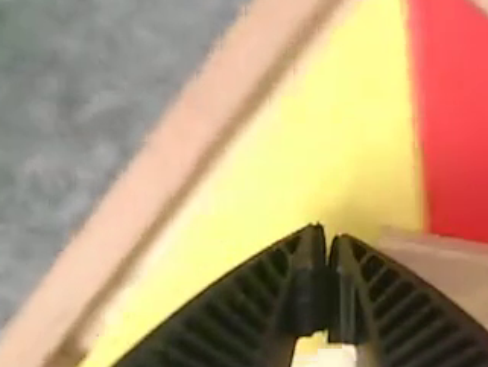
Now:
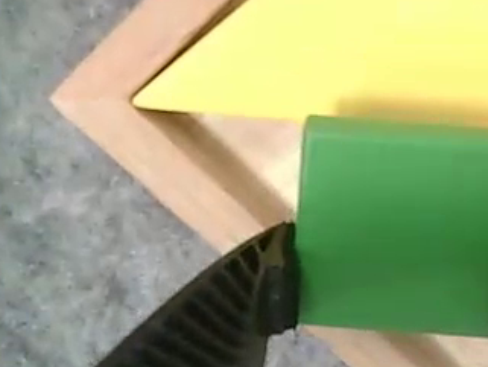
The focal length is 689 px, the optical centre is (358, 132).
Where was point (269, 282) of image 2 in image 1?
on the gripper
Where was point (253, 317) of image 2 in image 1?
on the gripper
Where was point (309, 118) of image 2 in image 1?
hidden
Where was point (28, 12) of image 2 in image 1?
out of view
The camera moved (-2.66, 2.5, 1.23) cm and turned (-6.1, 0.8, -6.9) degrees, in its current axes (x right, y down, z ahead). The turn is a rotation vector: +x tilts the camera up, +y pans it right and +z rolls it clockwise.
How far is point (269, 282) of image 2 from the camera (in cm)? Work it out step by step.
Match in image 1: it moves with the camera, so can't triangulate
Depth by eye: about 10.6 cm
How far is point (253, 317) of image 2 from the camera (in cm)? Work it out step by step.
Match in image 1: it moves with the camera, so can't triangulate
Depth by eye: about 9.9 cm
